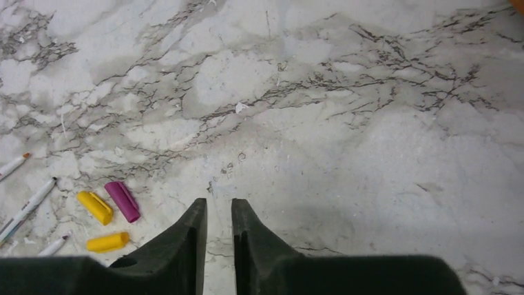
Prompt: Is the horizontal gap from the magenta cap seen at (115, 187) to the left edge bigger than half the image width?
Response: No

Prompt: Where would the yellow cap seen at (89, 199) land, top or bottom, once the image is given a quarter-turn clockwise?
Response: Top

Prompt: Poking the yellow cap seen at (89, 199) so it moves away from the image's vertical centre line: left or right side?
Response: Right

Prompt: Suppose a hand presses on the camera-view left side of the magenta cap seen at (115, 187) and shoves it sideways; will the magenta cap seen at (115, 187) go toward the gripper or away from the gripper?
Response: Toward the gripper

